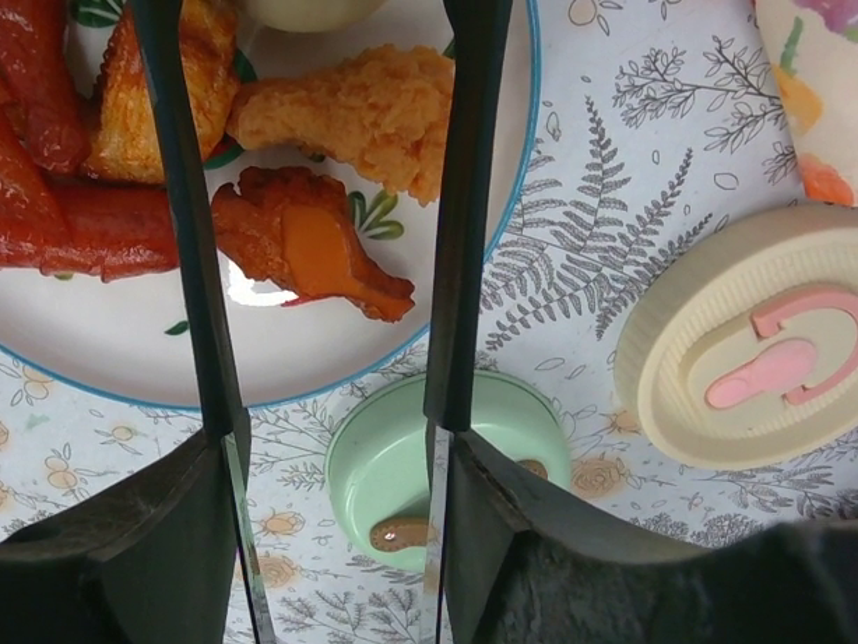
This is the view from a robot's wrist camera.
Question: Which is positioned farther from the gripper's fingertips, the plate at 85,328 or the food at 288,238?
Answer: The plate

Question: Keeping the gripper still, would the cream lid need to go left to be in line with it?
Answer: Yes

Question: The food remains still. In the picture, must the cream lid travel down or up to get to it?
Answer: Up

